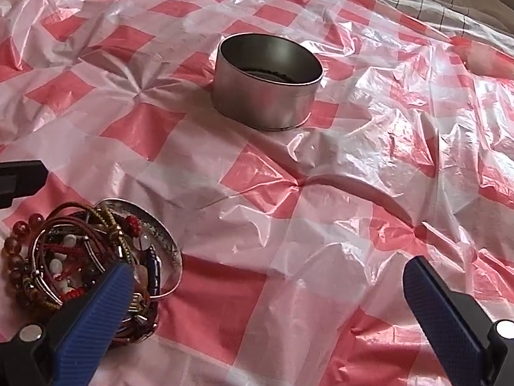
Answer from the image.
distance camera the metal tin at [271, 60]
33.4 cm
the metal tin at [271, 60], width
8.9 cm
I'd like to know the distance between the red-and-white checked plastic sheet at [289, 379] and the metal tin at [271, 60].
29.2 cm
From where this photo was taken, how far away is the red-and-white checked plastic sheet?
13.7 cm
